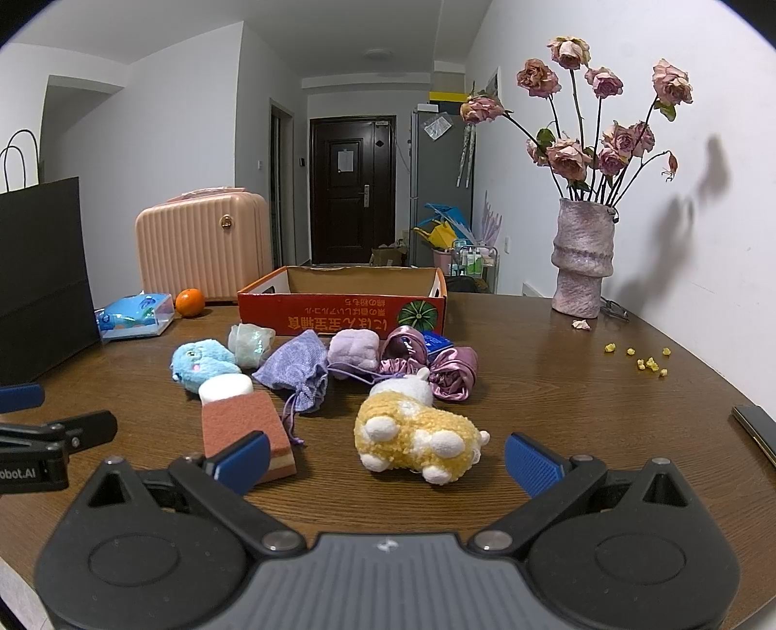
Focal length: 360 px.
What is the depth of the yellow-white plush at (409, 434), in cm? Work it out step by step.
True span ≈ 9.7 cm
Edges: (368, 396), (457, 479)
Span in pixels = √((457 - 368)² + (479 - 396)²) = 122 px
Distance = focal length · true span / span in pixels = 360 · 9.7 / 122 = 28.6 cm
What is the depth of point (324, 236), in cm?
482.7
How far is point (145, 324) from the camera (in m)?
0.537
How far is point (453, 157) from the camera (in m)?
2.803
